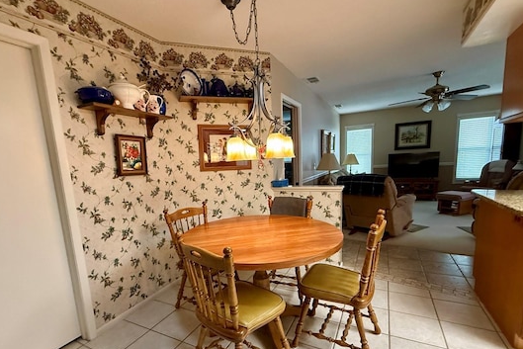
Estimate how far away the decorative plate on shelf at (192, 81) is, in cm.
253.5
